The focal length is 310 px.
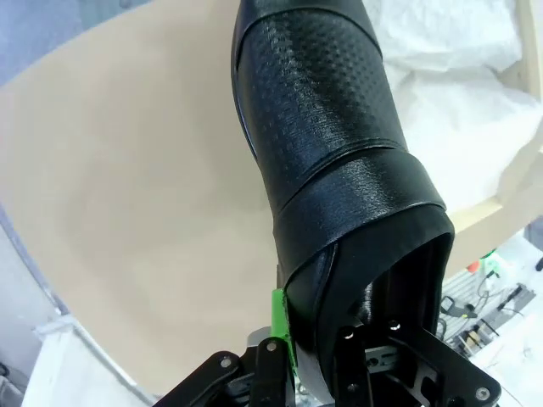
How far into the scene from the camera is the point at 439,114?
332 mm

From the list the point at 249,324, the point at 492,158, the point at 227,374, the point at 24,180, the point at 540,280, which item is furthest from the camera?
the point at 540,280

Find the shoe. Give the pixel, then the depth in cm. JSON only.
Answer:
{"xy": [331, 143], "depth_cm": 10.6}

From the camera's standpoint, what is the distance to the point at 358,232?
9.4cm

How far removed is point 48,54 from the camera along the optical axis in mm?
250

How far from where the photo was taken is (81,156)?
0.316 metres

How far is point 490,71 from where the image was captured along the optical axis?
0.300m

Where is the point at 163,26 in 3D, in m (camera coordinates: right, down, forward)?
(-0.128, -0.215, 0.278)

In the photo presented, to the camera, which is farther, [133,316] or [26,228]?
[133,316]

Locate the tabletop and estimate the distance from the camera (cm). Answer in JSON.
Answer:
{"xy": [128, 186], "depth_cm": 34.9}

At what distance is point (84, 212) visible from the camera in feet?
1.139

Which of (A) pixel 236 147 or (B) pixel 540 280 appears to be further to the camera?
(B) pixel 540 280

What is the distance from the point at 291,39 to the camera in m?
0.115

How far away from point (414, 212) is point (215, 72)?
0.984 ft

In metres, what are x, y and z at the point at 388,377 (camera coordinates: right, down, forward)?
(0.044, 0.062, 0.105)

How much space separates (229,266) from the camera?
0.437m

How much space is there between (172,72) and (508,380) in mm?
1346

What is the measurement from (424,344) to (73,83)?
0.398 meters

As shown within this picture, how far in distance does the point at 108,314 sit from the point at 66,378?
1258mm
